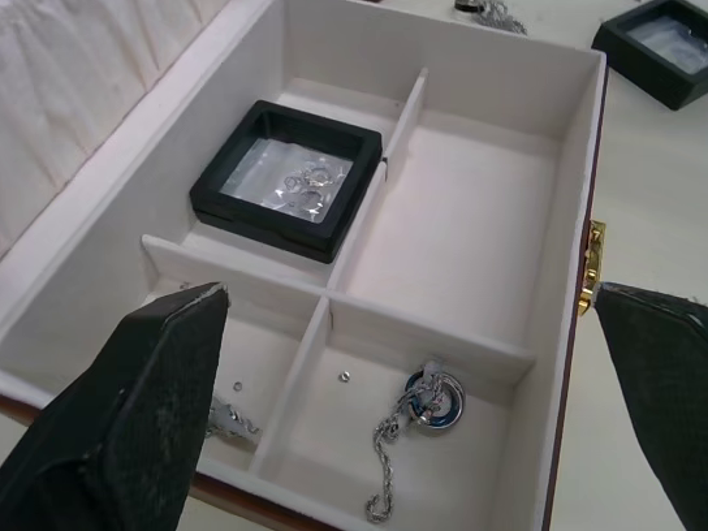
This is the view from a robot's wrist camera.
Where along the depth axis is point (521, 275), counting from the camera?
0.220m
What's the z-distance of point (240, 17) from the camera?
0.249m
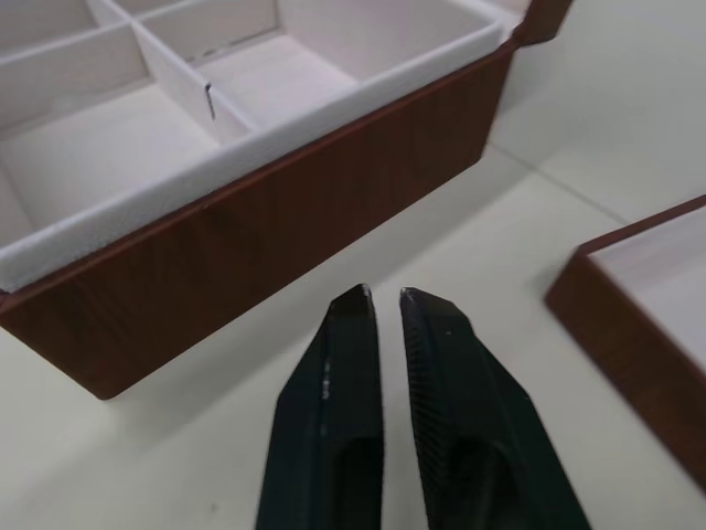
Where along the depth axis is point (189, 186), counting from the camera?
0.103m
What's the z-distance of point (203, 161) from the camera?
0.103m
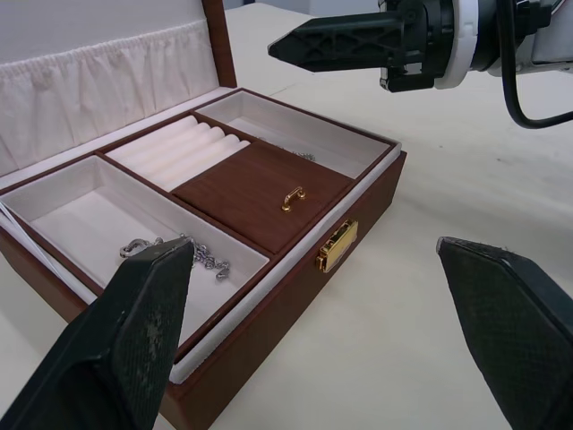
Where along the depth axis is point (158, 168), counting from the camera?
0.226m
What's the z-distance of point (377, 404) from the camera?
0.173m
